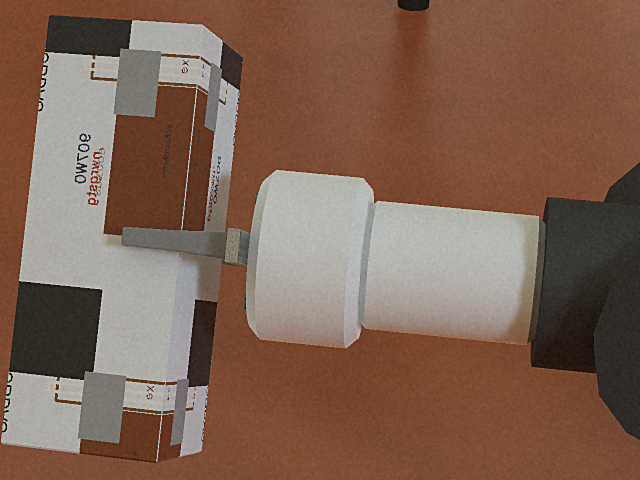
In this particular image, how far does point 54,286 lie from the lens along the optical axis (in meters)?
0.63

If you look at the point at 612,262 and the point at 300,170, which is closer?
the point at 612,262

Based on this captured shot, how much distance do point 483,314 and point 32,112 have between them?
1.900ft

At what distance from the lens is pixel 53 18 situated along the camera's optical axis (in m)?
0.64

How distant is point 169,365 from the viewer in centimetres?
61.9

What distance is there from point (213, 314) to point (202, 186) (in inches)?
2.64

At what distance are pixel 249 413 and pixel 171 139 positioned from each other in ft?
0.73

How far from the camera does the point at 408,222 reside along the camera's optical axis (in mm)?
627

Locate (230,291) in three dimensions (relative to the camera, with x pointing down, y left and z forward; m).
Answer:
(0.031, 0.054, 0.906)

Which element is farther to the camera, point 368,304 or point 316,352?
point 316,352

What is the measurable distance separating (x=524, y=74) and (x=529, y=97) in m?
0.04

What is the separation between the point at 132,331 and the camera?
2.033 feet

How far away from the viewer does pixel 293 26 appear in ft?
4.18

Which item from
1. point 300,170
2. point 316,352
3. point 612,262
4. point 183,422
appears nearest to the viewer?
point 612,262

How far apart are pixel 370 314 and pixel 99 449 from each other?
12.4cm

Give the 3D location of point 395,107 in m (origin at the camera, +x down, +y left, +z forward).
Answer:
(-0.100, -0.057, 1.141)

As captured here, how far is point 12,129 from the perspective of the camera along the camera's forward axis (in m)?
1.09

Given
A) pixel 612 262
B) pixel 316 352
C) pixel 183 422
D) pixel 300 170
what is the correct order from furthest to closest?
1. pixel 300 170
2. pixel 316 352
3. pixel 183 422
4. pixel 612 262

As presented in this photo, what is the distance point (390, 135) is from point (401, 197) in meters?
0.10

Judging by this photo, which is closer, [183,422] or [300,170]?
[183,422]

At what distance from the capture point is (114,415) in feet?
2.03

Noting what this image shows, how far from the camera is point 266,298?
0.62 metres

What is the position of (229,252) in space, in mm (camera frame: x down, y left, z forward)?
(5, 36, 597)
